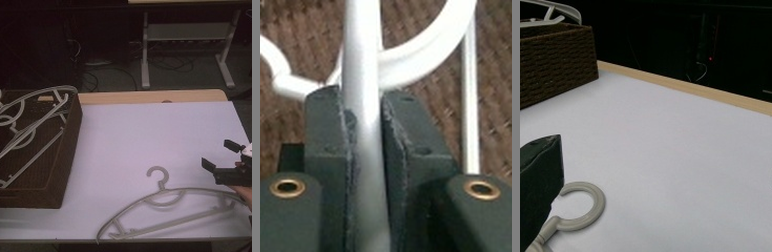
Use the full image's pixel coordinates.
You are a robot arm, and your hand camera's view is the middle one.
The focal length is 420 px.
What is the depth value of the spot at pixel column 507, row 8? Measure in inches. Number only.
13.2

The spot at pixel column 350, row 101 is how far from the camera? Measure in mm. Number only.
100

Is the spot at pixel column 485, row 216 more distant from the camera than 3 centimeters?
Yes

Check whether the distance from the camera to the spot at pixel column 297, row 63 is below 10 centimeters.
No

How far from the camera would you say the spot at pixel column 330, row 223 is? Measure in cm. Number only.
8.0

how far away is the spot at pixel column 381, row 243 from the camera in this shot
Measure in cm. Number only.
8.9

